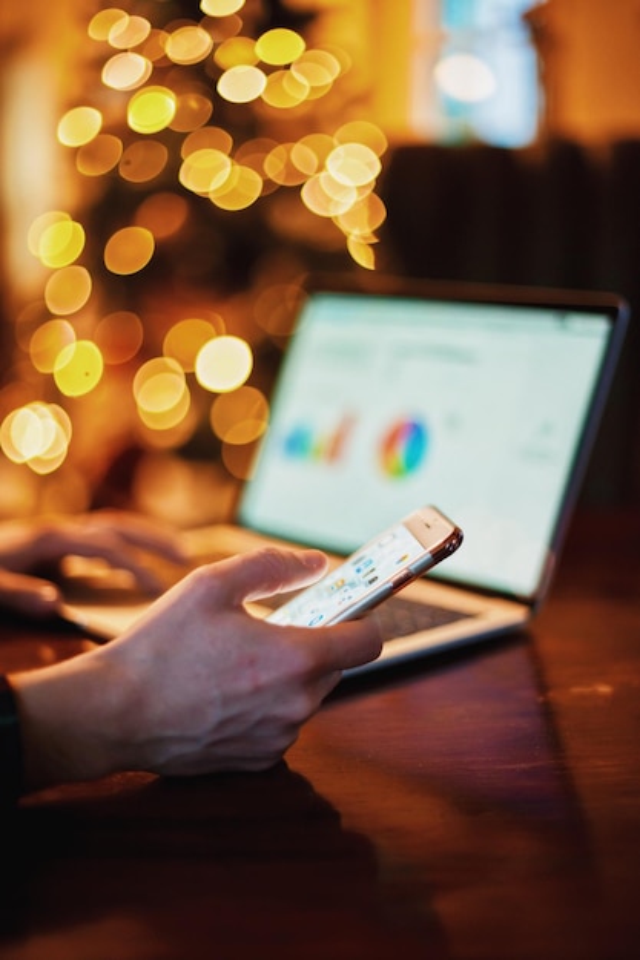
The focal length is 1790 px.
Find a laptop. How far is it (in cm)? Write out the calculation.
Pixel: (425, 440)
Edges: (94, 634), (623, 312)
Size in pixels = √((623 − 94)² + (634 − 312)²) = 619 px
True size ≈ 39.7 cm
Distance = focal length × true size / size in pixels = 1790 × 39.7 / 619 = 114.8 cm
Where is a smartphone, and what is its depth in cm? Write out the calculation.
Pixel: (373, 571)
Edges: (281, 624), (455, 523)
Size in pixels = √((455 − 281)² + (624 − 523)²) = 201 px
True size ≈ 9.5 cm
Distance = focal length × true size / size in pixels = 1790 × 9.5 / 201 = 84.6 cm
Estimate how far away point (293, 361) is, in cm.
130.7
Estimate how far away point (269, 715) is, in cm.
80.4
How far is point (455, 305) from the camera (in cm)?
118.2
